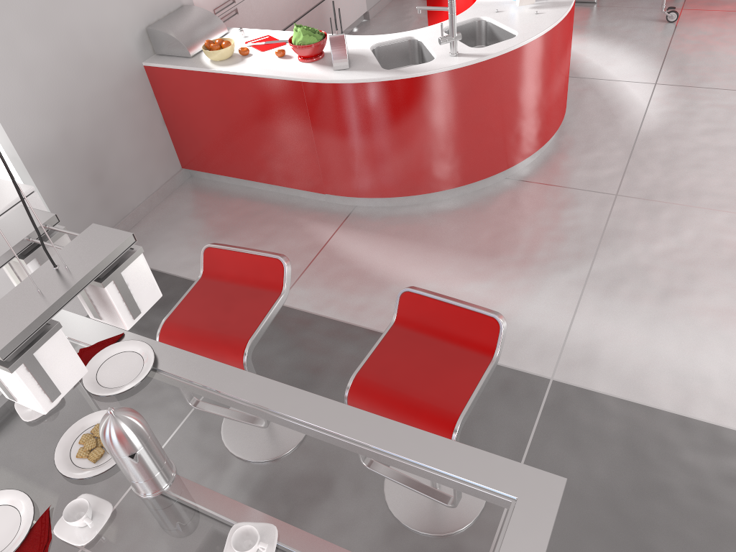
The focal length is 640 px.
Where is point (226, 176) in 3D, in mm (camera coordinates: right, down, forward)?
(-994, -701, 4486)

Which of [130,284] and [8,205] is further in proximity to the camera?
[8,205]

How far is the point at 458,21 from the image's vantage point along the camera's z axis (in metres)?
3.90

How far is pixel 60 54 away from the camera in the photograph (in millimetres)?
3550

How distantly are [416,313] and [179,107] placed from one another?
271 cm

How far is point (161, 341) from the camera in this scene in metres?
2.40

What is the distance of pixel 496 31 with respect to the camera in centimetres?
385

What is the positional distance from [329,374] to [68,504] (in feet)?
5.45

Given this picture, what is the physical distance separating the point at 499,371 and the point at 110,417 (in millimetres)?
1953

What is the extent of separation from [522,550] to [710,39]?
17.2 ft

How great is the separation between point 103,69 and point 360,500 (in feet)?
10.9

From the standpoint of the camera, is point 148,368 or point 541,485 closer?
point 541,485

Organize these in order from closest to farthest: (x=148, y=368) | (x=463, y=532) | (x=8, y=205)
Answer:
(x=463, y=532) < (x=148, y=368) < (x=8, y=205)

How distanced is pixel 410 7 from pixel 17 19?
170 inches

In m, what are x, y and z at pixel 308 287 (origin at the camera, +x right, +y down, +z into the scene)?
(-0.33, 0.06, 3.58)

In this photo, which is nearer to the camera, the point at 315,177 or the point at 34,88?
the point at 34,88

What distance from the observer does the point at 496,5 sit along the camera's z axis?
13.2 ft

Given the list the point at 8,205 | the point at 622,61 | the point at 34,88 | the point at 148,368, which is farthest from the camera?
the point at 622,61

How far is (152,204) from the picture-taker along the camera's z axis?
14.4 ft

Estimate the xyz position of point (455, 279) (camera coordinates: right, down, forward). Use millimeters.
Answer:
(476, 22, 3473)

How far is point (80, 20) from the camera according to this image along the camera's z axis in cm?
361

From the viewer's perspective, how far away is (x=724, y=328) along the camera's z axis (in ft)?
9.79

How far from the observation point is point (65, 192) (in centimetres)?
376
